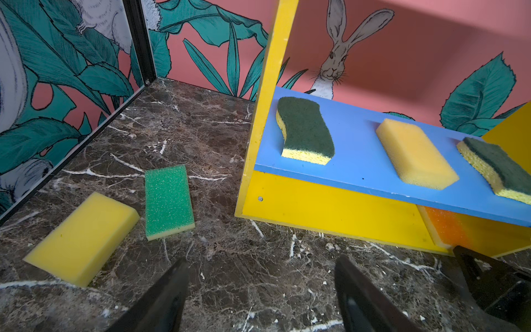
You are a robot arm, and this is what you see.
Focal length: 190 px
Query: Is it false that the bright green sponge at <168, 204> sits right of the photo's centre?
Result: Yes
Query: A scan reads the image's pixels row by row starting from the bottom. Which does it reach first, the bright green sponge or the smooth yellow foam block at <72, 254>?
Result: The smooth yellow foam block
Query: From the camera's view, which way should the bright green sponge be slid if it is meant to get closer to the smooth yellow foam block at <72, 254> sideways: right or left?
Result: Left
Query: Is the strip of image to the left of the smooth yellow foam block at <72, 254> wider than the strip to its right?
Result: No
